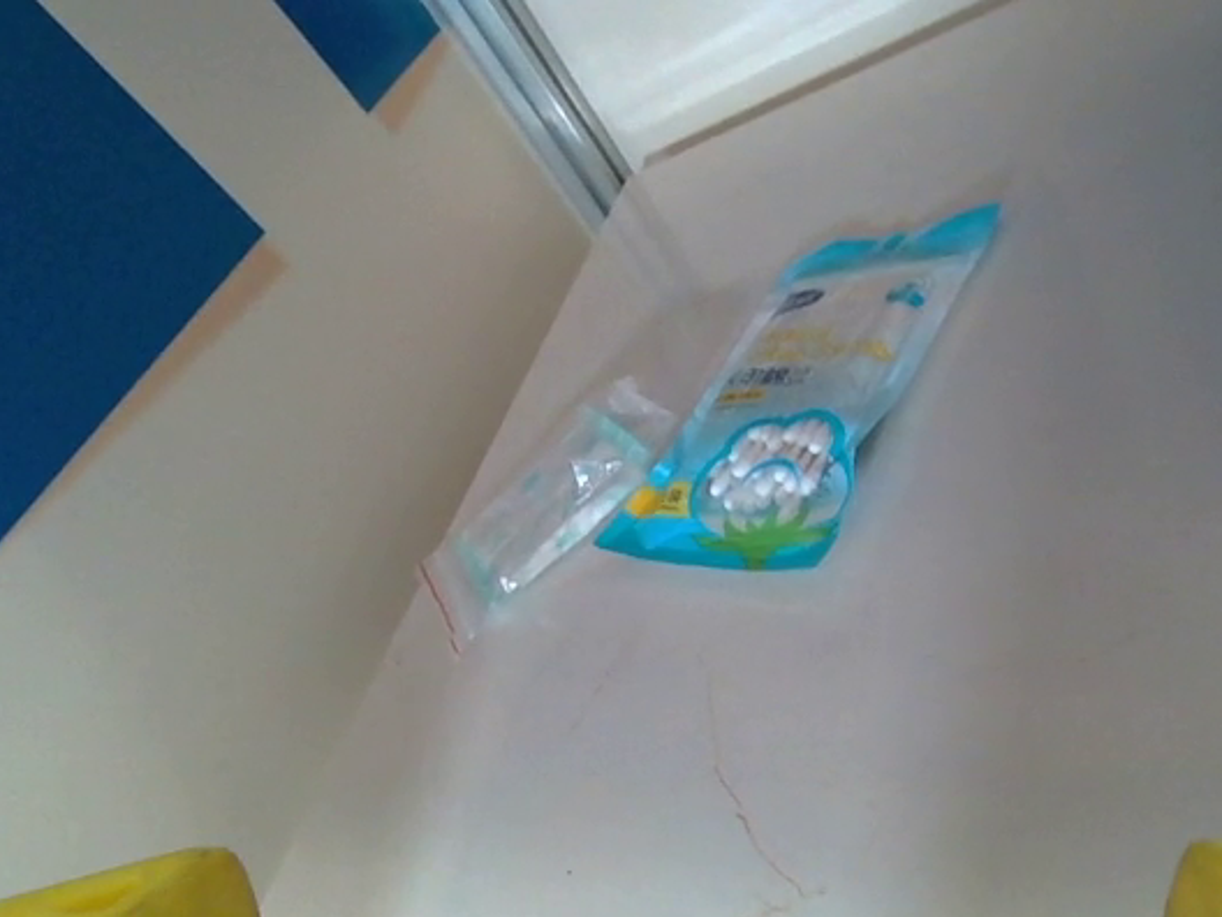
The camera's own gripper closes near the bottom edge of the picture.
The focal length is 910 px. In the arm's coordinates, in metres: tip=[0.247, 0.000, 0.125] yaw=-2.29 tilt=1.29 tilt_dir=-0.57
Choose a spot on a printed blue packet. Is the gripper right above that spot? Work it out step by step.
Printed blue packet: at (794, 420)
Going straight down, the gripper lands: below the image
Offset right in the image ≈ -0.016 m
Offset up in the image ≈ 0.209 m
Image right, in the arm's axes = (cos(yaw), sin(yaw)) = (cos(-2.29), sin(-2.29)) = (-0.659, -0.752)
Image up, in the arm's axes = (-sin(yaw), cos(yaw)) = (0.752, -0.659)
Move = offset right × image right + offset up × image up = -0.016 × (-0.659, -0.752) + 0.209 × (0.752, -0.659) = (0.168, -0.126) m
New position = tip + move = (0.247, 0.000) + (0.168, -0.126) = (0.415, -0.126) m
Length of the move = √(0.168² + (-0.126)²) = 0.210 m
Lined up (within 0.02 m)? 0.210 ≥ 0.02, so no
